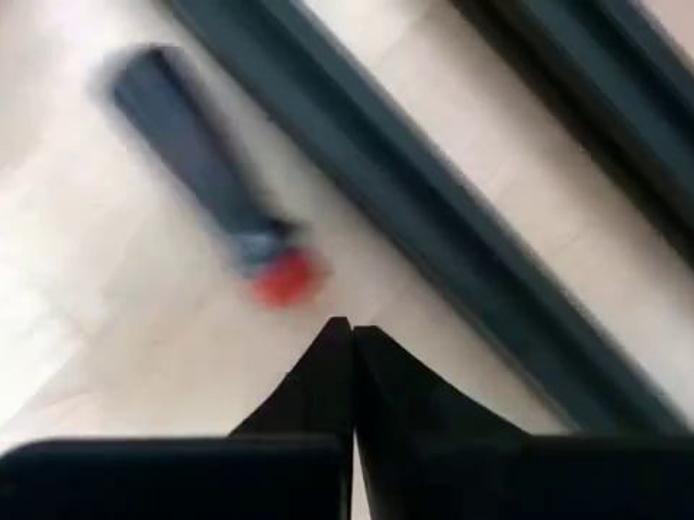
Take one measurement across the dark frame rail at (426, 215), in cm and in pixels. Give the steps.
True size ≈ 2.0 cm
Endpoints: (395, 245), (462, 182)
Size in the image = √((462 - 395)² + (245 - 182)²) = 92 px
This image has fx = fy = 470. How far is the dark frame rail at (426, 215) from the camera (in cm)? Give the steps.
Distance from the camera = focal length × true size / size in the image = 470 × 2.0 / 92 = 10.2 cm
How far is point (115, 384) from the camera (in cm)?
12.2
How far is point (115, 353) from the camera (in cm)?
12.1
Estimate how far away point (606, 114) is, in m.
0.11
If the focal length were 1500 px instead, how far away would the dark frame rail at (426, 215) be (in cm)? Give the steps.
Distance from the camera = focal length × true size / size in the image = 1500 × 2.0 / 92 = 32.6 cm
